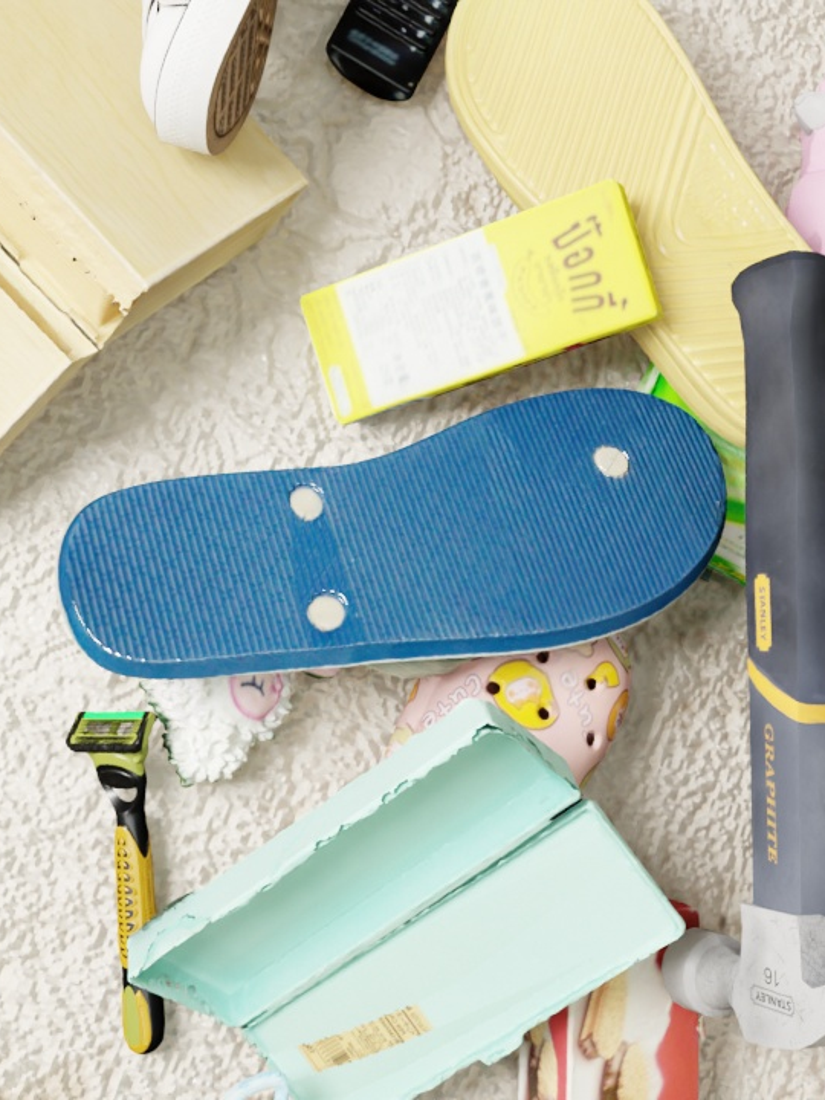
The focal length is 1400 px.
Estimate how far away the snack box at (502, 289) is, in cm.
60.7
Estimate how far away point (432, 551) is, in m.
0.564
